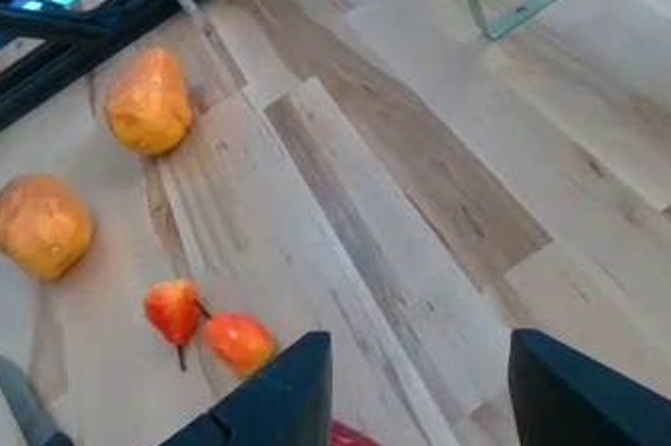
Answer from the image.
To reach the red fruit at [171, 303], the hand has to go left.
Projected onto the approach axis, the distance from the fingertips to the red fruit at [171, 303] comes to 22 centimeters.
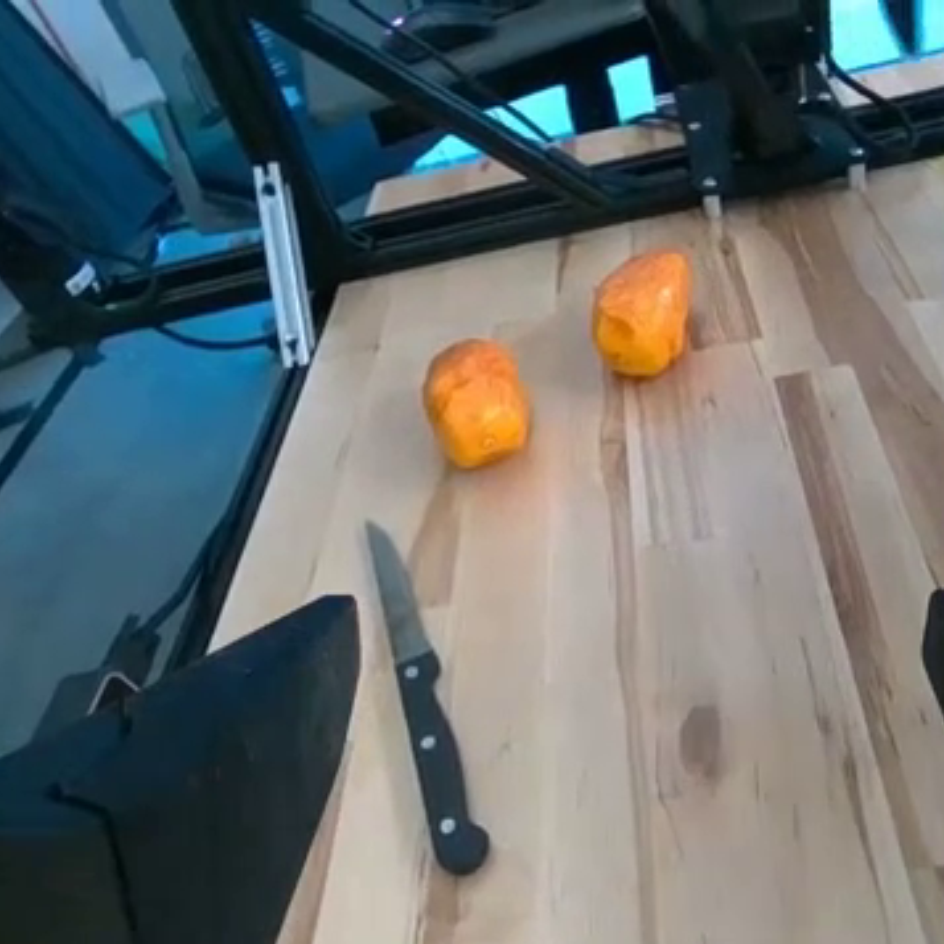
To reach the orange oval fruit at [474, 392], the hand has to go left.
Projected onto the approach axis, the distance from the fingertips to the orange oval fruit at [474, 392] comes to 36 centimeters.
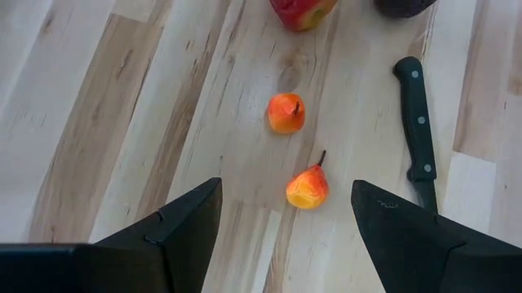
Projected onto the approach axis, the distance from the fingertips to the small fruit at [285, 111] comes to 9 centimeters.
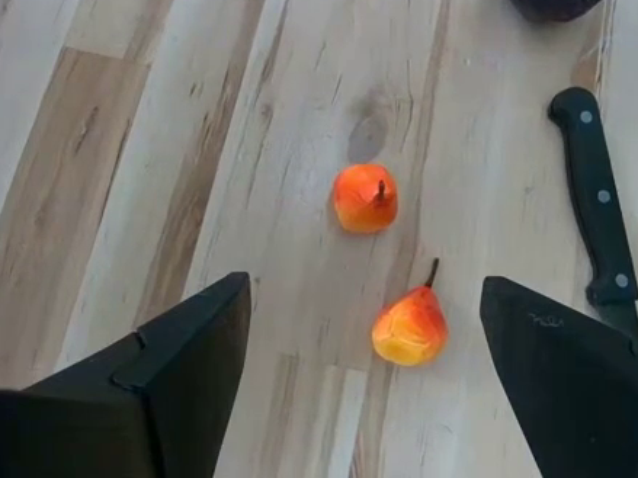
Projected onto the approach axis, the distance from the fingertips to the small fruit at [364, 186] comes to 9 centimeters.
